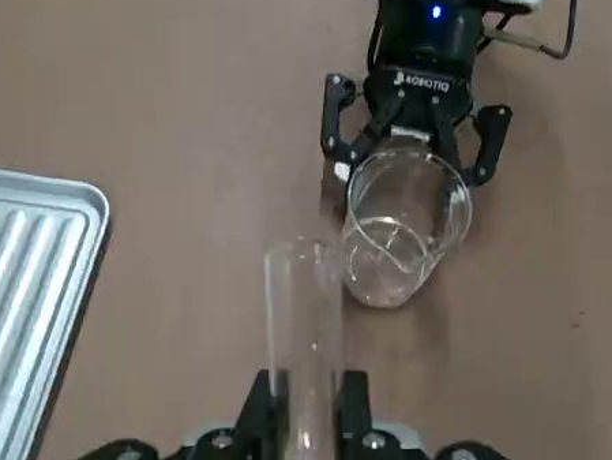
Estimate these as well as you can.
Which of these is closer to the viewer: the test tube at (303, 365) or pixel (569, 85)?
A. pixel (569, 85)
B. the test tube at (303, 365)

B

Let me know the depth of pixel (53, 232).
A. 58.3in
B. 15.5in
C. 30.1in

B

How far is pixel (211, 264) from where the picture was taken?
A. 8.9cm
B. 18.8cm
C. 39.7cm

C

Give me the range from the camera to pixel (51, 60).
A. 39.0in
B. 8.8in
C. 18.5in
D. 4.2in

C

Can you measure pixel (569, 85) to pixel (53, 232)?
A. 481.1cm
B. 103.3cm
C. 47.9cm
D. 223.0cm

C

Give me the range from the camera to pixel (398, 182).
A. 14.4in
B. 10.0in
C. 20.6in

A

